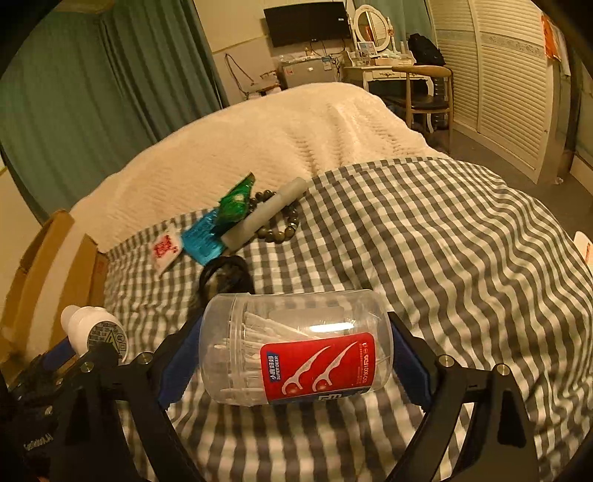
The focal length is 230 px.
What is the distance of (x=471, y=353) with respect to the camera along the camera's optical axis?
12.3 centimetres

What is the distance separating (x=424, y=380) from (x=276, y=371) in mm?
57

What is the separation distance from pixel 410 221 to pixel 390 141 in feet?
0.643

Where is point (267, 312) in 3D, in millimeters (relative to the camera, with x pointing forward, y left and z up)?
(97, 13, -27)

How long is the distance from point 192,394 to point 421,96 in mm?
2163

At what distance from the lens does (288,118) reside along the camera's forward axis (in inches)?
15.72

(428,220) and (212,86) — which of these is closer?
(428,220)

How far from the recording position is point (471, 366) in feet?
0.382

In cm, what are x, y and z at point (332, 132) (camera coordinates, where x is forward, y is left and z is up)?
(35.1, -6.1, 19.8)

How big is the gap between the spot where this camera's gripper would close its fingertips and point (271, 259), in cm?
12.5

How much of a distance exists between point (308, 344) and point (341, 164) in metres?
0.266

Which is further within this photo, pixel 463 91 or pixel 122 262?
pixel 463 91

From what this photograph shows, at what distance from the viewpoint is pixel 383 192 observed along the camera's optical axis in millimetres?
239

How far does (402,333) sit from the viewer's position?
9.0 centimetres

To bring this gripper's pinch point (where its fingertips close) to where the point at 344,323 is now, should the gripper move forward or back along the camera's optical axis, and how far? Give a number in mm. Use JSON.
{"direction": "back", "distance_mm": 35}

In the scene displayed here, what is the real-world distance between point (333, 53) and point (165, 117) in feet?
5.598

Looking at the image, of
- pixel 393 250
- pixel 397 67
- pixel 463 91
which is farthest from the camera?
pixel 463 91

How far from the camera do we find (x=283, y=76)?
140.2cm

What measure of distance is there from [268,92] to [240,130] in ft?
4.606

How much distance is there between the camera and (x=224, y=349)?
0.086m

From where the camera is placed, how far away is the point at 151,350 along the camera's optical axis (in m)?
0.193

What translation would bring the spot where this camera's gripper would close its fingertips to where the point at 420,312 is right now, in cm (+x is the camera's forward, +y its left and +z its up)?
(2.6, -9.5, -1.3)

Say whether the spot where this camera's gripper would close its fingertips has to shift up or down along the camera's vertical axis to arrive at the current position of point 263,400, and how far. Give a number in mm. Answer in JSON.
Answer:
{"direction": "down", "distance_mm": 28}

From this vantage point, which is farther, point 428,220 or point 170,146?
point 170,146

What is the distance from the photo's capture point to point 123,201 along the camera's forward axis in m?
0.369

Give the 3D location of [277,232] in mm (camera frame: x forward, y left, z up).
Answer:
(265, 22, 19)

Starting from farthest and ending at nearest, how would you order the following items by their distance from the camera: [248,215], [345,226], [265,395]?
[248,215] → [345,226] → [265,395]
